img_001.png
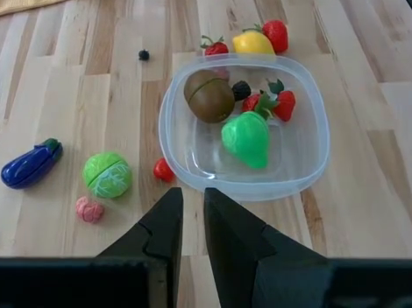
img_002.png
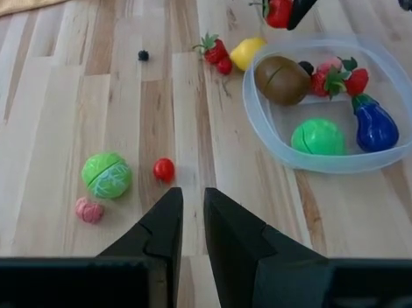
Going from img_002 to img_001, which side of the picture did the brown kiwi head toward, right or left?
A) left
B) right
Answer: A
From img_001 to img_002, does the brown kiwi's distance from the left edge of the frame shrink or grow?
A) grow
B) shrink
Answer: A
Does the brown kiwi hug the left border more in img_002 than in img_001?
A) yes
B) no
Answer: B
